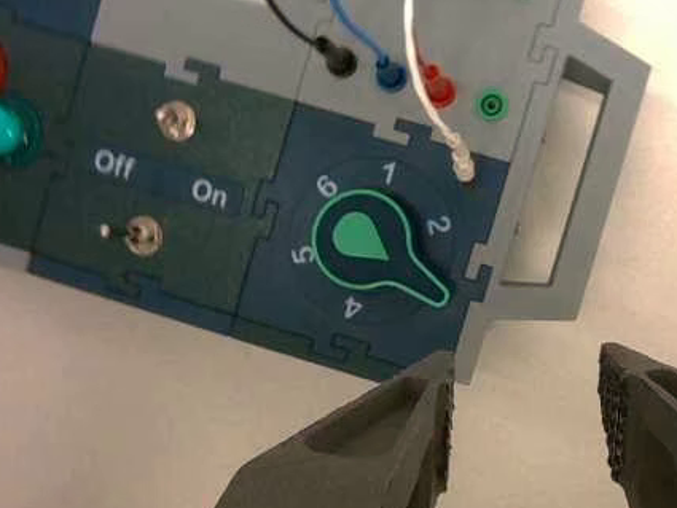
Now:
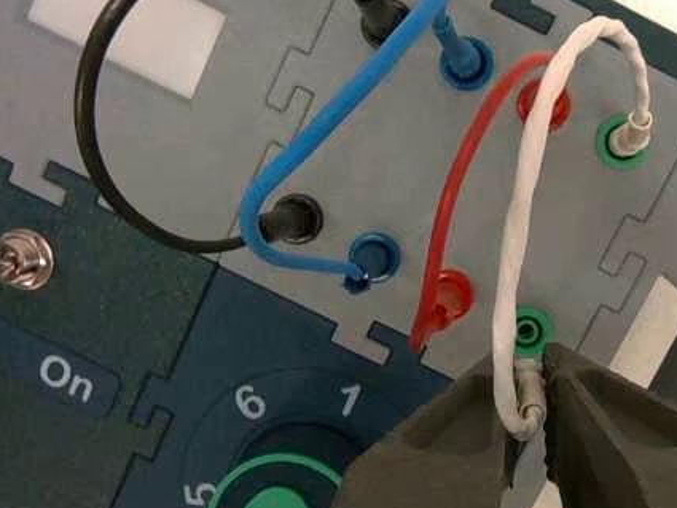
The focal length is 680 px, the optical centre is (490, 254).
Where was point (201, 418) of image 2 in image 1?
[297, 202]
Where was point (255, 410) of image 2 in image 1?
[330, 190]
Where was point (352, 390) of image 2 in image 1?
[390, 166]
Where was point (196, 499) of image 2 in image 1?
[300, 258]
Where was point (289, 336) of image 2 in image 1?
[346, 138]
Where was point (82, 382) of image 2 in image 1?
[219, 194]
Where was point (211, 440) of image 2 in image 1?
[305, 216]
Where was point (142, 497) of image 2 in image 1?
[266, 264]
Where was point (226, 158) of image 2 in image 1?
[294, 36]
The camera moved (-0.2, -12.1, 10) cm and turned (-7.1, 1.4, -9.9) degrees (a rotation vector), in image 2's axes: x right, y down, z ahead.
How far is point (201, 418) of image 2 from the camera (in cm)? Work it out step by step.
Match in image 1: (297, 202)
Lens distortion: small
Corrected for the turn = (297, 202) rotated by (7.1, -1.4, 9.9) degrees = (294, 81)
Disparity in y = 81 - 418 = -337 px
Pixels from centre = 81 - 254 = -173 px
Depth = (focal length × move down - pixels from centre × move ahead) / disparity = (680 × (-12.1) - (-173) × 10) / (-337) = (-8228 - (-1730)) / (-337) = -6498 / (-337) = 19.3 cm
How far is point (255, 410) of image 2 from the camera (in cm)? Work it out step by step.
Match in image 1: (330, 190)
Lens distortion: small
Corrected for the turn = (330, 190) rotated by (7.1, -1.4, 9.9) degrees = (330, 74)
Disparity in y = 74 - 410 = -336 px
Pixels from centre = 74 - 254 = -180 px
Depth = (focal length × move down - pixels from centre × move ahead) / disparity = (680 × (-12.1) - (-180) × 10) / (-336) = (-8228 - (-1800)) / (-336) = -6428 / (-336) = 19.1 cm
